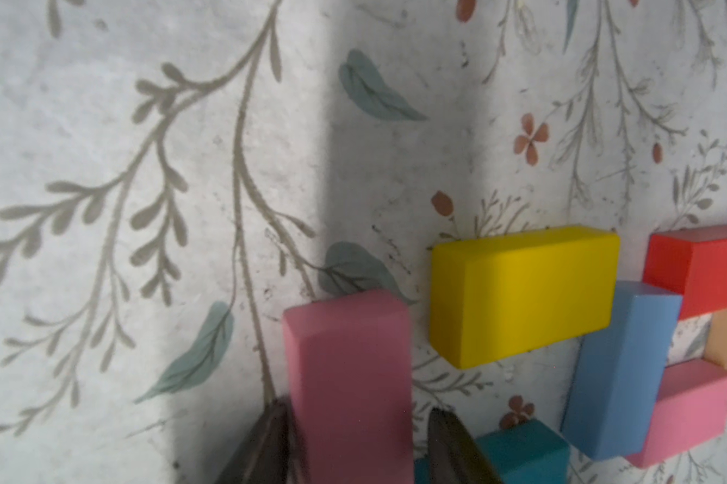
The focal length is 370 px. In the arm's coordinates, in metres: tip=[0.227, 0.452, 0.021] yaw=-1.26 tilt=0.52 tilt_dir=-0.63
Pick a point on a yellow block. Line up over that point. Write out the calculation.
Yellow block: at (521, 289)
Going straight down, the gripper lands at: (364, 431)
Error right in the image ≈ 0.045 m
Error up in the image ≈ 0.032 m
Image right, in the arm's axes = (cos(yaw), sin(yaw)) = (cos(-1.26), sin(-1.26)) = (0.306, -0.952)
Image up, in the arm's axes = (-sin(yaw), cos(yaw)) = (0.952, 0.306)
Move = error right × image right + error up × image up = 0.045 × (0.306, -0.952) + 0.032 × (0.952, 0.306) = (0.044, -0.033) m
New position = tip + move = (0.227, 0.452) + (0.044, -0.033) = (0.271, 0.419) m
Distance to move = √(0.044² + (-0.033)²) = 0.055 m
Lined up already (within 0.02 m)? 0.055 ≥ 0.02, so no
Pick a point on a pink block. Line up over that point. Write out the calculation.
Pink block: at (347, 339)
Going straight down, the gripper lands at: (364, 431)
Error right in the image ≈ -0.007 m
Error up in the image ≈ 0.028 m
Image right, in the arm's axes = (cos(yaw), sin(yaw)) = (cos(-1.26), sin(-1.26)) = (0.306, -0.952)
Image up, in the arm's axes = (-sin(yaw), cos(yaw)) = (0.952, 0.306)
Move = error right × image right + error up × image up = -0.007 × (0.306, -0.952) + 0.028 × (0.952, 0.306) = (0.025, 0.015) m
New position = tip + move = (0.227, 0.452) + (0.025, 0.015) = (0.252, 0.467) m
Distance to move = √(0.025² + 0.015²) = 0.029 m
Lined up already (within 0.02 m)? 0.029 ≥ 0.02, so no
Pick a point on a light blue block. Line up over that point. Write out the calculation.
Light blue block: at (622, 357)
Going straight down, the gripper lands at: (364, 431)
Error right in the image ≈ 0.096 m
Error up in the image ≈ 0.002 m
Image right, in the arm's axes = (cos(yaw), sin(yaw)) = (cos(-1.26), sin(-1.26)) = (0.306, -0.952)
Image up, in the arm's axes = (-sin(yaw), cos(yaw)) = (0.952, 0.306)
Move = error right × image right + error up × image up = 0.096 × (0.306, -0.952) + 0.002 × (0.952, 0.306) = (0.031, -0.091) m
New position = tip + move = (0.227, 0.452) + (0.031, -0.091) = (0.258, 0.361) m
Distance to move = √(0.031² + (-0.091)²) = 0.096 m
Lined up already (within 0.02 m)? 0.096 ≥ 0.02, so no
